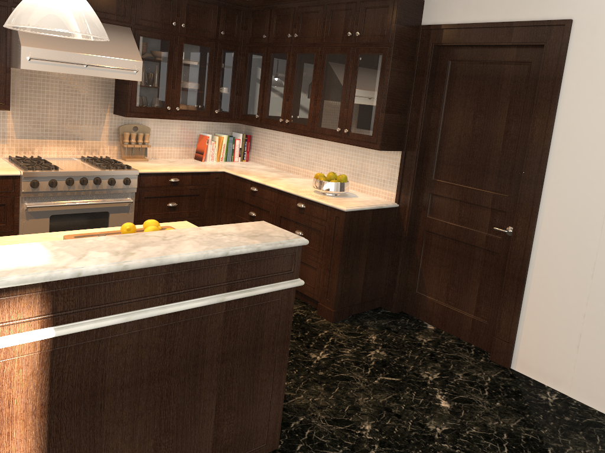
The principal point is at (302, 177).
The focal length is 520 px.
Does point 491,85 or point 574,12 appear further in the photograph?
point 491,85

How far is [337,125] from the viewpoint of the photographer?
172 inches

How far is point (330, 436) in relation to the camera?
105 inches

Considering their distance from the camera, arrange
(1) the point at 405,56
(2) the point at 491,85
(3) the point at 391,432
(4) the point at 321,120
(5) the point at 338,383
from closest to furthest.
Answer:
(3) the point at 391,432 < (5) the point at 338,383 < (2) the point at 491,85 < (1) the point at 405,56 < (4) the point at 321,120

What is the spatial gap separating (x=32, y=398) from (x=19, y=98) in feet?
11.3

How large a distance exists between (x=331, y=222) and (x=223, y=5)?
2544mm

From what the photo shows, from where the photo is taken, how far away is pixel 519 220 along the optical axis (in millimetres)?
3506

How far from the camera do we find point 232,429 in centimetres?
219

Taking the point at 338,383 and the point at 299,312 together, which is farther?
the point at 299,312

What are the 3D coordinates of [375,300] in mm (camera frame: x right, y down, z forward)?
(611, 1033, 4365)

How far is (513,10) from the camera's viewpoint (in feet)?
11.5

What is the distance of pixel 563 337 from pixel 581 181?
0.99 metres

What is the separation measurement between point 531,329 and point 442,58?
6.77 feet

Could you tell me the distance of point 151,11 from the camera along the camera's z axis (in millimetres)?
4693

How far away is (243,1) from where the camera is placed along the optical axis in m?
5.27

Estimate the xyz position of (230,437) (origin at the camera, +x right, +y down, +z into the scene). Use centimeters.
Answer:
(-30, 110, 219)

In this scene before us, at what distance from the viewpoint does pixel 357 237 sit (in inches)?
159

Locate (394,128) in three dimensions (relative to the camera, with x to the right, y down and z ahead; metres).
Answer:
(0.72, -0.39, 4.10)

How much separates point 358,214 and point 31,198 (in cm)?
252

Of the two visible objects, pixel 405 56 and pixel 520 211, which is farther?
pixel 405 56

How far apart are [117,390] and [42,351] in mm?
330

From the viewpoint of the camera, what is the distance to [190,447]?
2.06m

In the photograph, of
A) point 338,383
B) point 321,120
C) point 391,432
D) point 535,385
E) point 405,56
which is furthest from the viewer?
point 321,120
